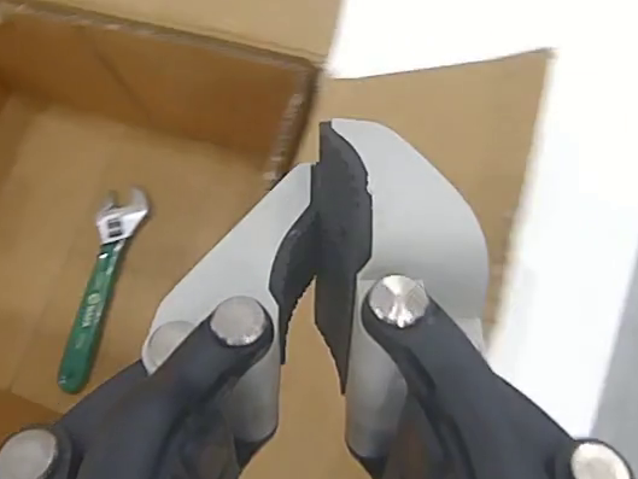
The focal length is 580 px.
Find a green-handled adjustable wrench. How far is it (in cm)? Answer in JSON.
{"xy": [120, 218], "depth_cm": 43.8}
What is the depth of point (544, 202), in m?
0.425
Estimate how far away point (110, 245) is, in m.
0.432
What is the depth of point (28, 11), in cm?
33.3
